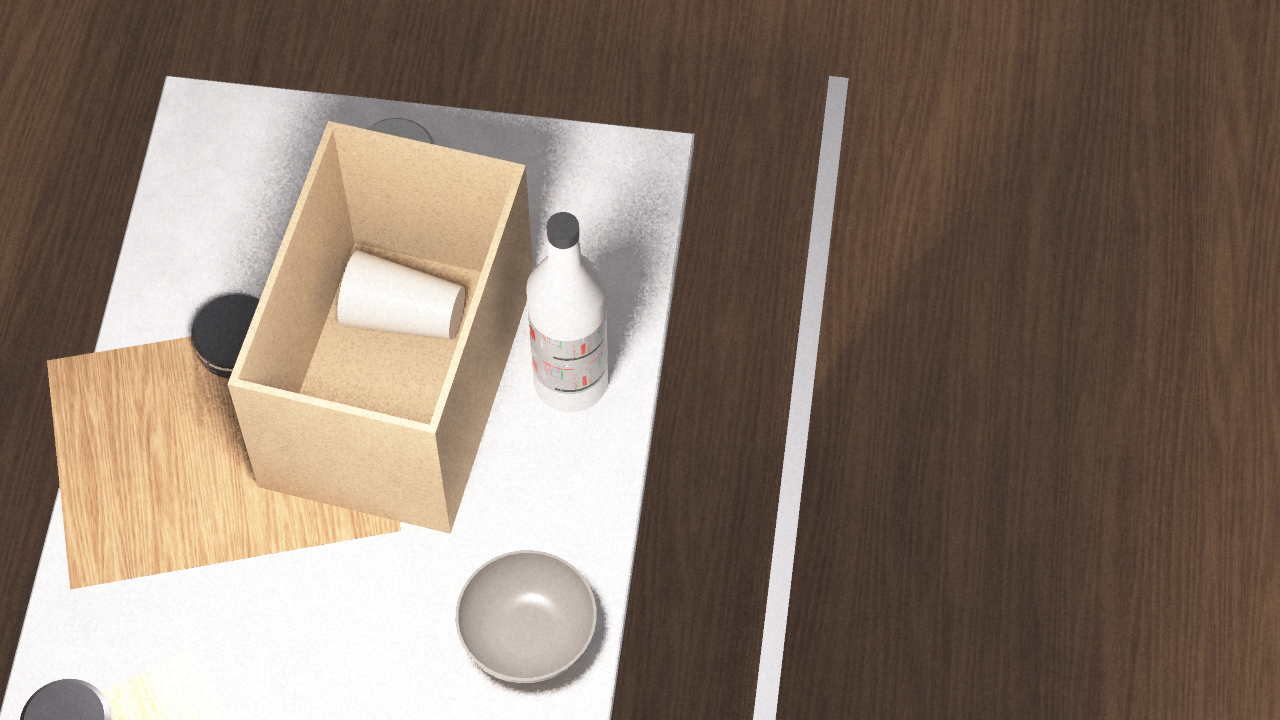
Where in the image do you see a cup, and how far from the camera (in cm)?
(398, 299), 266.4 cm

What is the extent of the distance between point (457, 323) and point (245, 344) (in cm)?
29.7

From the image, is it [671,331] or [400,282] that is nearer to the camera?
[400,282]

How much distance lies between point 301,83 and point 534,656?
4.597ft

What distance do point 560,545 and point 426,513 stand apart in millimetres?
136

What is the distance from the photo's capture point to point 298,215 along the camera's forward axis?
2537mm

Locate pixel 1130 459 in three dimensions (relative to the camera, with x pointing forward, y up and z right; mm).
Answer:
(3446, -129, 636)

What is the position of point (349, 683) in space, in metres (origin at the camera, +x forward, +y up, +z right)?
(2.547, -0.310, -0.278)

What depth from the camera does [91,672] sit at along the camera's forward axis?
2552mm

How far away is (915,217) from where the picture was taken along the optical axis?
3620 mm

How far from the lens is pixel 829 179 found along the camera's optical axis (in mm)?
2677

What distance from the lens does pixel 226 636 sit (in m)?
2.570

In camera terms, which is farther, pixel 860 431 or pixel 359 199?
pixel 860 431

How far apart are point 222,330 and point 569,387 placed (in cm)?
36.1

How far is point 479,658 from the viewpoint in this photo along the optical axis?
8.310 feet

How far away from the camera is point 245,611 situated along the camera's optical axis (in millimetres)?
2582

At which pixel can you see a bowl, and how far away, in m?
(526,616), 2.575 m

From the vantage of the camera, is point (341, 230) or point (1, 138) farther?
point (1, 138)

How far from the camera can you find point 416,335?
272.3 centimetres
